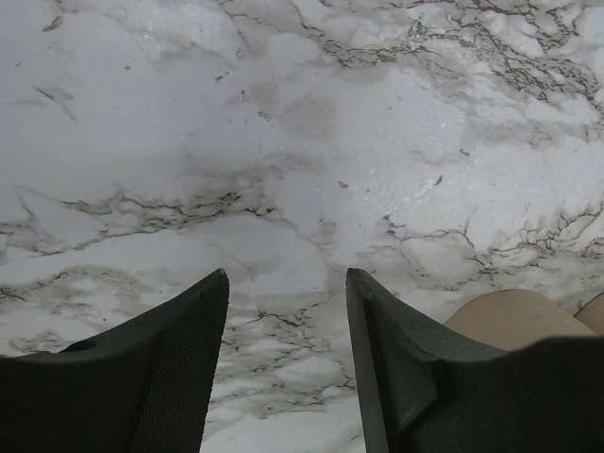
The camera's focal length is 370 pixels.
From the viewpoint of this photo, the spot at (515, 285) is 24.8 cm away.
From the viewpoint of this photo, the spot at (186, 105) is 16.7 cm away.
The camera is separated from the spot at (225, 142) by 17.7 cm.
